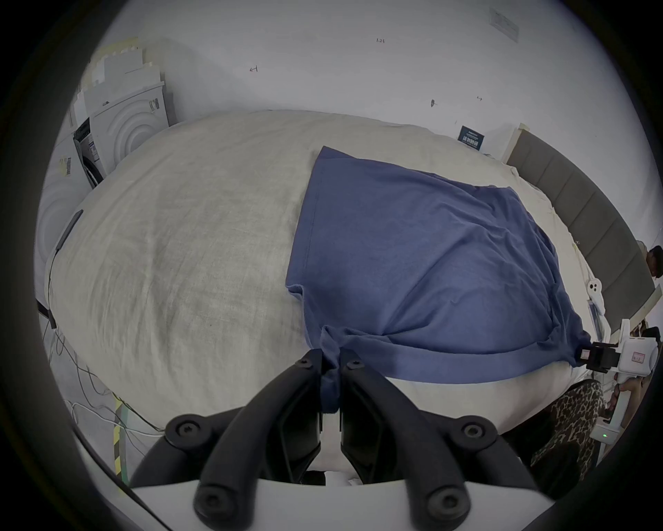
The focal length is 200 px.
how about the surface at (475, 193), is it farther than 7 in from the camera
yes

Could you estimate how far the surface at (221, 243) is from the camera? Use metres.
It's roughly 0.221 m from the lens.

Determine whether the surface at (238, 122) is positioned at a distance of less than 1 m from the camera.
yes

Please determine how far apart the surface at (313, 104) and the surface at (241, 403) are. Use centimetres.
Around 120.2 cm, point to point.

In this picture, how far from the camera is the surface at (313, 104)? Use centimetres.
81.6 cm.

